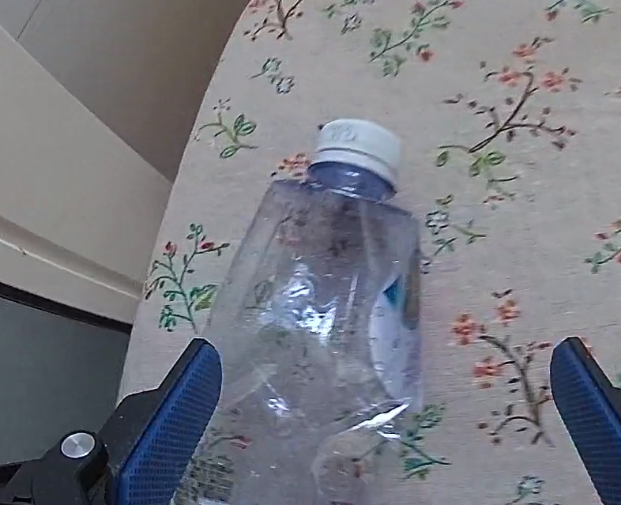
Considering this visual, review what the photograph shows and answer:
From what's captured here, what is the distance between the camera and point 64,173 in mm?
180

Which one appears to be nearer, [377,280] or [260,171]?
[377,280]

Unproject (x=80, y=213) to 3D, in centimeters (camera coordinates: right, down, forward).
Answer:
(-9.9, -1.5, 19.3)

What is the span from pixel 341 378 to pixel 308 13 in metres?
0.181

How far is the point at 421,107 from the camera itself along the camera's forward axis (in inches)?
7.95

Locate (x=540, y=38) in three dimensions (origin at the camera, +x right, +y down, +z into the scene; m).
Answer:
(0.105, -0.100, 0.194)

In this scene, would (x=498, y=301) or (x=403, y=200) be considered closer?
(x=498, y=301)

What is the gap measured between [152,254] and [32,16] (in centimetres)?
18.8

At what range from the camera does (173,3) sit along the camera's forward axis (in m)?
0.385

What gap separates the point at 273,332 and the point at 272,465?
0.045m

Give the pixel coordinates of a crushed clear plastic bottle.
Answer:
[310, 368]

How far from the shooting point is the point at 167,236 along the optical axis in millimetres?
216

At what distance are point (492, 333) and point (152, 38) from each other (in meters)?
0.356

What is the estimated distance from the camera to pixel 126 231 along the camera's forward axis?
0.224 meters

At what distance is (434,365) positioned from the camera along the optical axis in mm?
173

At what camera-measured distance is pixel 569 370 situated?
0.094 metres

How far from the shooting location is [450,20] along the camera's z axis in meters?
0.208

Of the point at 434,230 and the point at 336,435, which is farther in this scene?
the point at 434,230
